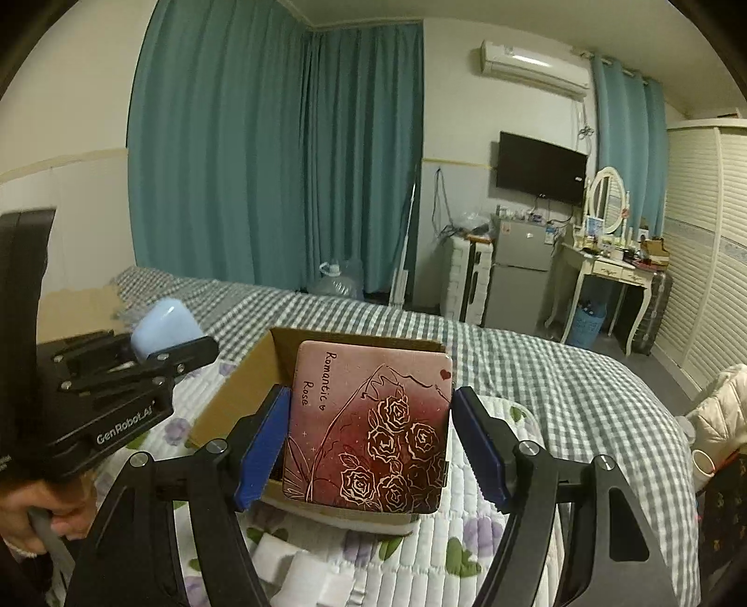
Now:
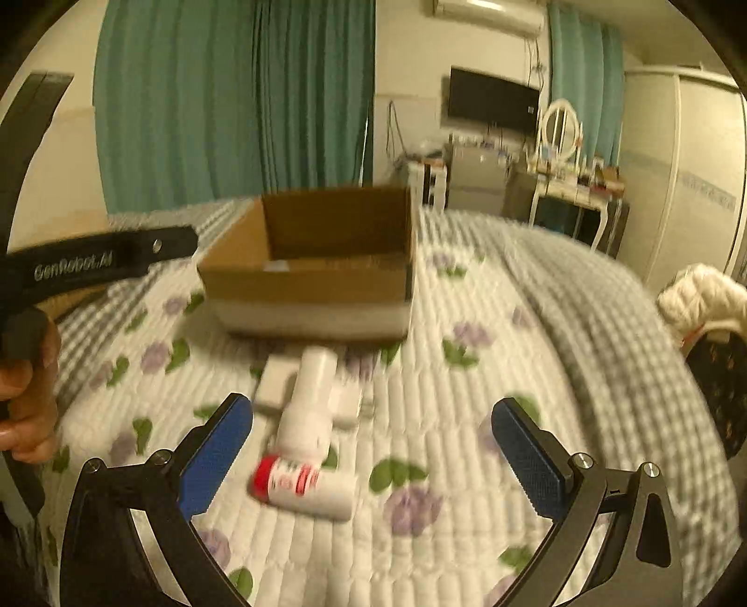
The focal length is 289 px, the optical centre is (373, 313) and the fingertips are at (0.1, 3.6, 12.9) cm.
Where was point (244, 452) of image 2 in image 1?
out of view
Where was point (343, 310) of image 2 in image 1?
[348, 509]
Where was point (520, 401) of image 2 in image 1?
out of view
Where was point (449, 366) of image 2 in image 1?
[448, 572]
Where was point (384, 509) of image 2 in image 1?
out of view
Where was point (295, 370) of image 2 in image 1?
[289, 555]
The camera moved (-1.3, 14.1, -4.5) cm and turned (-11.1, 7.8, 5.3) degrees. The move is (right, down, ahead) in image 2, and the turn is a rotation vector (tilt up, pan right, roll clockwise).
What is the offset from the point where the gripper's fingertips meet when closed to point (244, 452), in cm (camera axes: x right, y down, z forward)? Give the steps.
In image 1: out of view, so can't triangulate
Depth ~ 21.1 cm
Right of the camera ~ -11.1 cm
Down from the camera ~ 12.0 cm
From the fingertips = (right, down, depth) - fingertips = (-11.1, 12.0, 21.1) - (0.1, 3.6, 12.9) = (-11.2, 8.4, 8.2) cm
Would the fingertips close on that exact spot? no
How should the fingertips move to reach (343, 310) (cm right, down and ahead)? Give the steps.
In image 1: (348, 509)
Lens distortion: too large to triangulate
Depth ~ 27.0 cm
Right of the camera = (x - centre x) * depth / focal length = (343 - 373) * 27.0 / 289 = -2.8 cm
Down from the camera = (y - centre y) * depth / focal length = (310 - 313) * 27.0 / 289 = -0.3 cm
From the fingertips = (right, down, depth) - fingertips = (-2.8, -0.3, 27.0) - (0.1, 3.6, 12.9) = (-2.9, -3.9, 14.1) cm
Would the fingertips close on that exact spot? no
